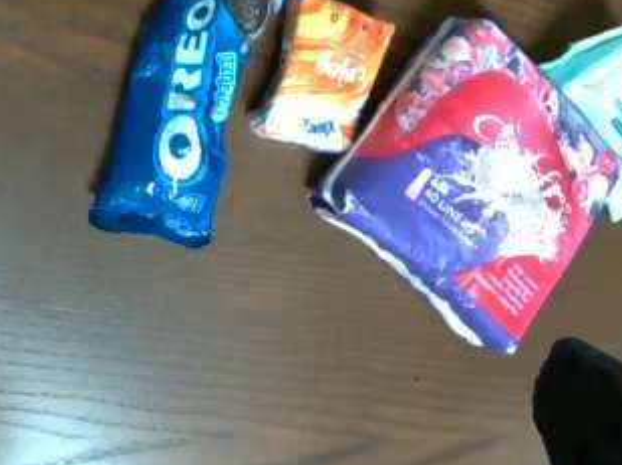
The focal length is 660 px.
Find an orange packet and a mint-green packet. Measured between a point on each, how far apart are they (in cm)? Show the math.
Orange packet: pixel (335, 39), depth ~ 31.6 cm
Mint-green packet: pixel (616, 79), depth ~ 35.5 cm
Gap across the image ~ 16.2 cm
Depth gap = 35.5 - 31.6 = 3.9 cm
Distance = sqrt(gap across the image**2 + depth gap**2) = sqrt(16.2**2 + 3.9**2) = 16.7 cm
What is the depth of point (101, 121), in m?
0.322
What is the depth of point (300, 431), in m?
0.366
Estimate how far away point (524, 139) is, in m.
0.320
